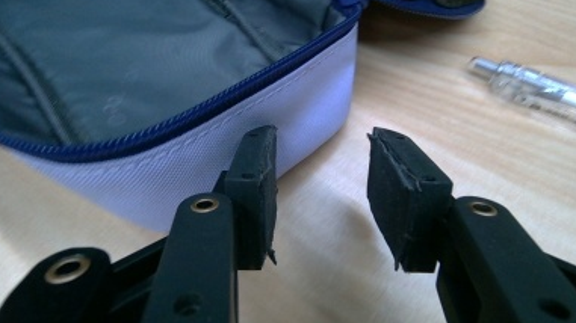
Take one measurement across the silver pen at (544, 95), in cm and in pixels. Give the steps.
Physical size ≈ 1.4 cm
Edge pixels: (540, 108), (551, 76)
Size in pixels = √((551 − 540)² + (108 − 76)²) = 34 px
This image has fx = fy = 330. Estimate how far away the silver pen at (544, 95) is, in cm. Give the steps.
Distance from the camera = focal length × physical size ÷ size in pixels = 330 × 1.4 ÷ 34 = 13.6 cm
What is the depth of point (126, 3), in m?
0.183
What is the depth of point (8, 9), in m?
0.183
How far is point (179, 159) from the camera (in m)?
0.077
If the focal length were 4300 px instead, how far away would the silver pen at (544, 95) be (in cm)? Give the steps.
Distance from the camera = focal length × physical size ÷ size in pixels = 4300 × 1.4 ÷ 34 = 177.1 cm
